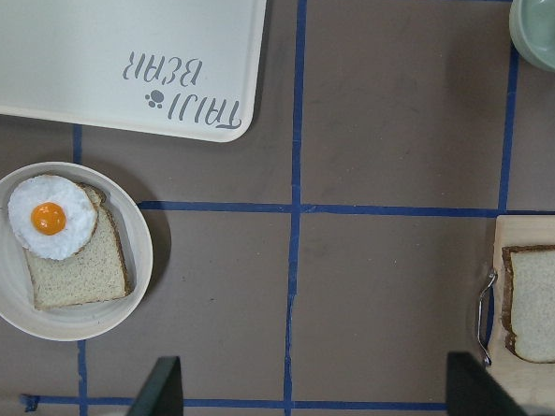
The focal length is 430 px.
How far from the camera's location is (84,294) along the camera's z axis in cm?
48.7

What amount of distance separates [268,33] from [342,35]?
81 millimetres

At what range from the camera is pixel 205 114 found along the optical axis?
0.478m

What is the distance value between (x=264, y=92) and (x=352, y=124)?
0.104 m

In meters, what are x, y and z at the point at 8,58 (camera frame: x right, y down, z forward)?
(-0.291, -0.162, 0.468)

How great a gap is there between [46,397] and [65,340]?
0.318 feet

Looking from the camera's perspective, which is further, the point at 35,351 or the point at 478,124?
the point at 35,351

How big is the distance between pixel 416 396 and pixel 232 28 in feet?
1.571

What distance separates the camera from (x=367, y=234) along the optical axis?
1.632 feet

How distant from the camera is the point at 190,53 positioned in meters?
0.469

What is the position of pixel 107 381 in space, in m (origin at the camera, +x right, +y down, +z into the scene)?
(-0.203, 0.208, 0.519)

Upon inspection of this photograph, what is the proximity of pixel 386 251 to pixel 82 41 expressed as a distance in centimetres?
40.8

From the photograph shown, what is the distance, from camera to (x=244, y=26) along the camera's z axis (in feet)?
1.527

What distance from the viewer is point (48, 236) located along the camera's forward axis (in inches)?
18.39

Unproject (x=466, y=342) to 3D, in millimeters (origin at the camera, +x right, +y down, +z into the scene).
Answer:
(226, 161, 516)

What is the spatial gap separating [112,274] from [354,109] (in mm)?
325

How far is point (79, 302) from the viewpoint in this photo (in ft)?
1.599

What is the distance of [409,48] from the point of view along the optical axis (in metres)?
0.471

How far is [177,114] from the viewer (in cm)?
47.8

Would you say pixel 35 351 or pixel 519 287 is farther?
pixel 35 351
